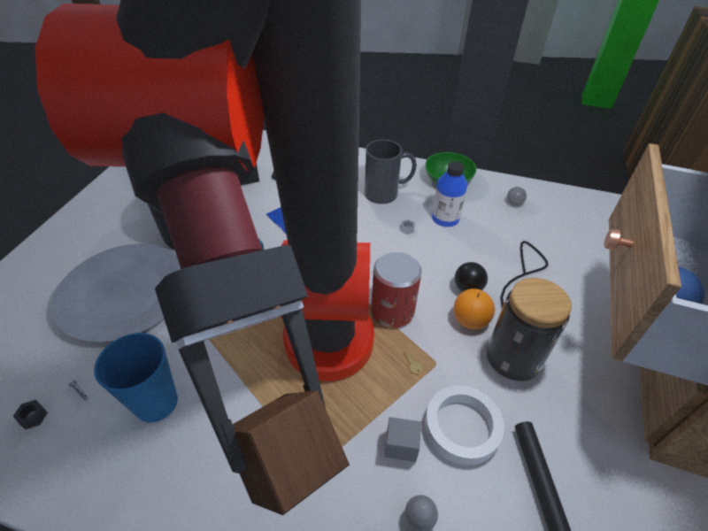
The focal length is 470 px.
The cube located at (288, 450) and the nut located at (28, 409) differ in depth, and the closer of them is the cube.
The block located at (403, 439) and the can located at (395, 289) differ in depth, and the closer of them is the block.
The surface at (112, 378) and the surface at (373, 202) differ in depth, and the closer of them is the surface at (112, 378).
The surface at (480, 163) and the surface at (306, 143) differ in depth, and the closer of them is the surface at (306, 143).
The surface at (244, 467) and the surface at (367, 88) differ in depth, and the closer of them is the surface at (244, 467).
